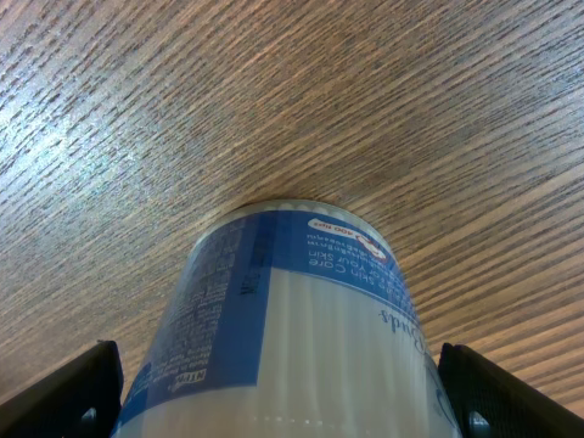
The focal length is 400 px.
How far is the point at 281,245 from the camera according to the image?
9.8 cm

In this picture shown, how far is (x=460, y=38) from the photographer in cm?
9.5

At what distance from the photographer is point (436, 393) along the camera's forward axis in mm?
79

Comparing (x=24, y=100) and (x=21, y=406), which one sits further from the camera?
(x=24, y=100)

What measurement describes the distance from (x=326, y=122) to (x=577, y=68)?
64mm

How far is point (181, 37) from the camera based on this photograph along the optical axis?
9.8 centimetres

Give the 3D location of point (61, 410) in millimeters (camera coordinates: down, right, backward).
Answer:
(33, -40, -68)

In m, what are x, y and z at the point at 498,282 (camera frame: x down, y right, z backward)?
(0.022, 0.070, -0.133)

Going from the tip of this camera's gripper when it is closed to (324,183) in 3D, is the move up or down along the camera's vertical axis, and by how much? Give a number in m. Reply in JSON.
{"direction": "up", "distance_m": 0.045}

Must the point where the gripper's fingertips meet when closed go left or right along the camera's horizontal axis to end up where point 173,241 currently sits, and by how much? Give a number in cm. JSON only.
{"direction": "left", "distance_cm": 3.8}

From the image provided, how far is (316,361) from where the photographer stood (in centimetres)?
6.9

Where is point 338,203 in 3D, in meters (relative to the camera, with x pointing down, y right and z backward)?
(-0.005, 0.014, -0.120)

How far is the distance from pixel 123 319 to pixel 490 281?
133mm

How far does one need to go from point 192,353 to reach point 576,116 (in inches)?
4.39

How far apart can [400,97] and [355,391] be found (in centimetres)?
7.3

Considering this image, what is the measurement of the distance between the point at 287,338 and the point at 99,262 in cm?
9.1

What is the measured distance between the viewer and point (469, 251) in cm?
12.7

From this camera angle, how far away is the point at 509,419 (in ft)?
0.221

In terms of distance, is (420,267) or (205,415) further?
(420,267)

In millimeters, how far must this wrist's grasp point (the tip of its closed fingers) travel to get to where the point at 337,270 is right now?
26

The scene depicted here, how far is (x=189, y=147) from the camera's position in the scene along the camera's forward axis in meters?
0.113

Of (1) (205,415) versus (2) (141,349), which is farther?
(2) (141,349)

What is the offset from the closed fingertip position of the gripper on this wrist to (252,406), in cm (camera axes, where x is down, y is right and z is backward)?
(-0.5, -0.5, 3.3)

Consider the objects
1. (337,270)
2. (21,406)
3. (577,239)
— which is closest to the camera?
(21,406)

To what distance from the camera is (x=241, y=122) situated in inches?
4.26

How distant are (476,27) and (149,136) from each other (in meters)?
0.089

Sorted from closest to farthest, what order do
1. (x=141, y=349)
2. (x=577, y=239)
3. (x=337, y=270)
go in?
(x=337, y=270) → (x=577, y=239) → (x=141, y=349)
